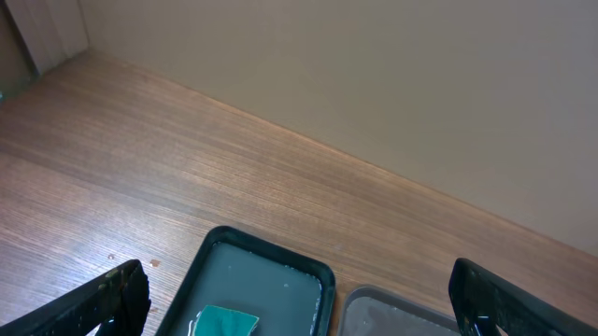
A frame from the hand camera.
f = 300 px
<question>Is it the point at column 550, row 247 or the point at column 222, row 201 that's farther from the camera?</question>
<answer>The point at column 550, row 247</answer>
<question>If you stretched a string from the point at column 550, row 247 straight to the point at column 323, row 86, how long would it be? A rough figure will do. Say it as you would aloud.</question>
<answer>Twenty-three inches</answer>
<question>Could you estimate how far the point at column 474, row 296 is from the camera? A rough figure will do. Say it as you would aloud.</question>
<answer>Three inches</answer>
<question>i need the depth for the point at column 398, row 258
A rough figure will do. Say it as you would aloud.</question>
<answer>Twenty inches</answer>
